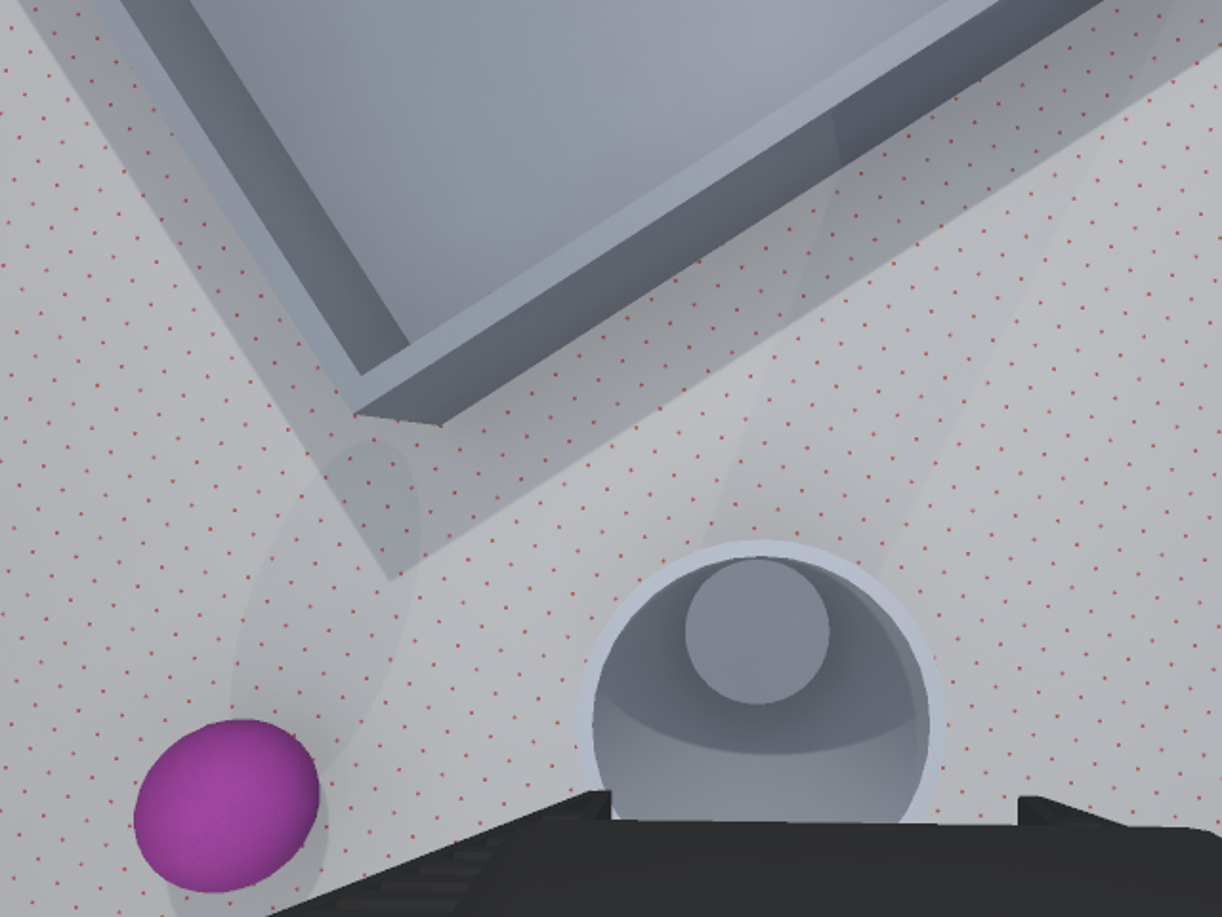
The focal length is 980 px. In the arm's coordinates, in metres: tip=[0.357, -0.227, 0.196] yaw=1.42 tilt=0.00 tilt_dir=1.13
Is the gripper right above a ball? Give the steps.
Ball: at (226, 807)
Going straight down, the gripper lands at: (785, 654)
Offset right in the picture ~ -0.137 m
Offset up in the picture ~ -0.032 m
Picture right, in the arm's axes = (cos(yaw), sin(yaw)) = (cos(1.42), sin(1.42)) = (0.150, 0.989)
Picture up, in the arm's axes = (-sin(yaw), cos(yaw)) = (-0.989, 0.150)
Move = offset right * picture right + offset up * picture up = -0.137 * (0.150, 0.989) + (-0.032) * (-0.989, 0.150) = (0.011, -0.140) m
New position = tip + move = (0.357, -0.227) + (0.011, -0.140) = (0.368, -0.367) m
Length of the move = sqrt(0.011**2 + (-0.140)**2) = 0.140 m
Lined up (within 0.02 m)? 0.140 >= 0.02, so no
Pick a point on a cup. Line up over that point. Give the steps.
Cup: at (762, 694)
Going straight down, the gripper lands at: (785, 654)
Offset right in the picture ~ -0.006 m
Offset up in the picture ~ -0.011 m
Picture right, in the arm's axes = (cos(yaw), sin(yaw)) = (cos(1.42), sin(1.42)) = (0.150, 0.989)
Picture up, in the arm's axes = (-sin(yaw), cos(yaw)) = (-0.989, 0.150)
Move = offset right * picture right + offset up * picture up = -0.006 * (0.150, 0.989) + (-0.011) * (-0.989, 0.150) = (0.010, -0.008) m
New position = tip + move = (0.357, -0.227) + (0.010, -0.008) = (0.367, -0.235) m
Length of the move = sqrt(0.010**2 + (-0.008)**2) = 0.013 m
Lined up to begin with (within 0.02 m)? 0.013 < 0.02, so yes
